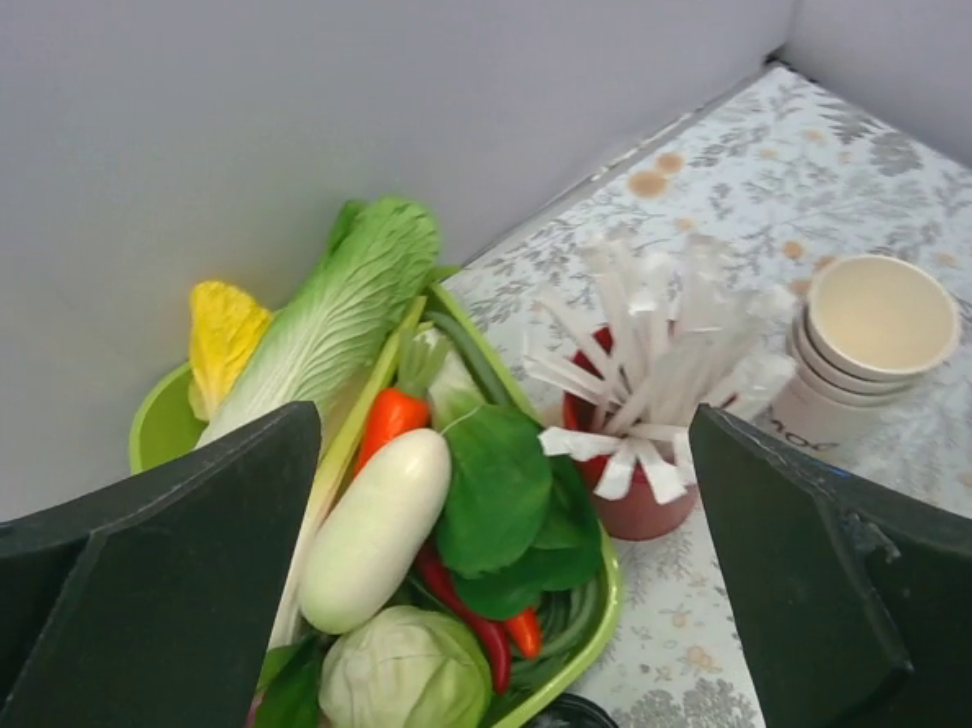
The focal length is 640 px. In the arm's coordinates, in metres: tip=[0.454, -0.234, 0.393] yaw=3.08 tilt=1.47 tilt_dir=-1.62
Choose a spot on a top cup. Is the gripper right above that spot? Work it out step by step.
Top cup: pixel (881, 318)
Spot straight below the gripper: (548, 643)
Offset right in the image ≈ 0.215 m
Offset up in the image ≈ 0.168 m
Image right, in the arm's axes = (cos(yaw), sin(yaw)) = (cos(3.08), sin(3.08)) = (-0.998, 0.062)
Image up, in the arm's axes = (-sin(yaw), cos(yaw)) = (-0.062, -0.998)
Move = offset right * image right + offset up * image up = 0.215 * (-0.998, 0.062) + 0.168 * (-0.062, -0.998) = (-0.225, -0.154) m
Target = tip + move = (0.454, -0.234) + (-0.225, -0.154) = (0.229, -0.388) m
Length of the move = sqrt((-0.225)^2 + (-0.154)^2) = 0.273 m
Lined up (within 0.02 m)? 0.273 >= 0.02, so no
